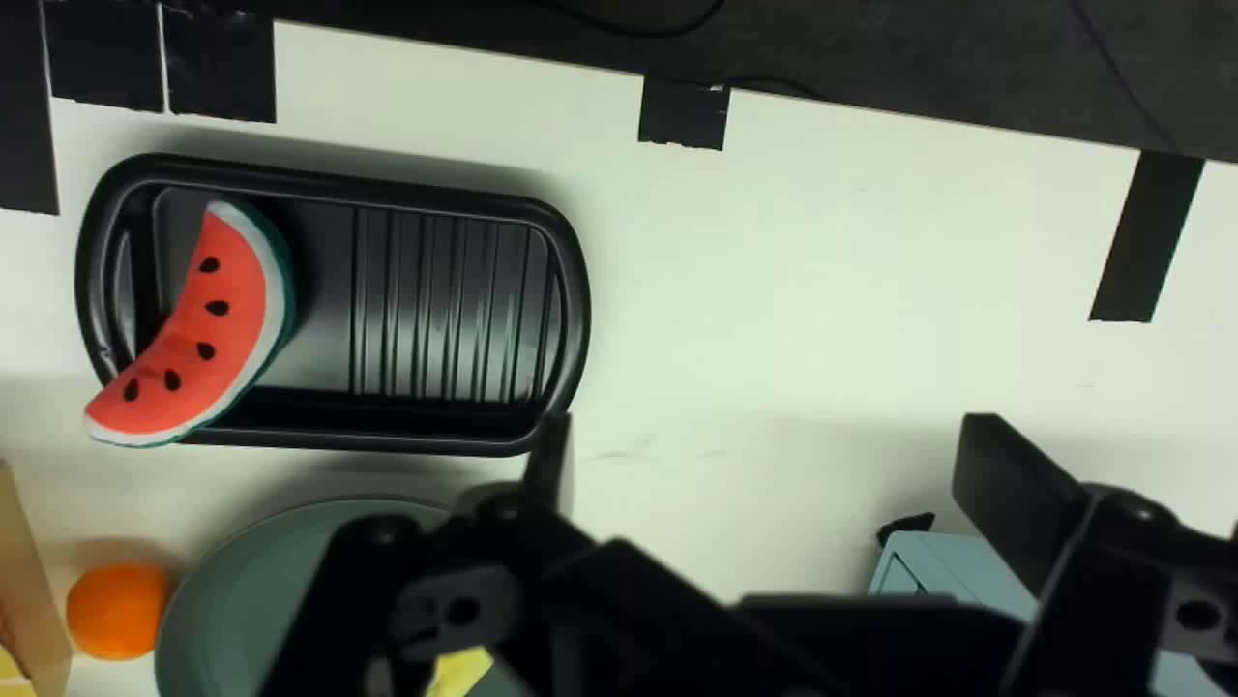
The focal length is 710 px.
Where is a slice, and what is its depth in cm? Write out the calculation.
Pixel: (208, 334)
Opposite edges: (143, 446), (274, 228)
Size in pixels = √((274 - 143)² + (446 - 228)²) = 254 px
Physical size ≈ 12.4 cm
Distance = focal length × physical size / size in pixels = 710 × 12.4 / 254 = 34.7 cm
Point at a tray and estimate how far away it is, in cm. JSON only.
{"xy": [446, 301], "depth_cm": 40.5}
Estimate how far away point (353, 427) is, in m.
0.402
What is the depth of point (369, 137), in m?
0.371
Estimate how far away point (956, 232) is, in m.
0.443
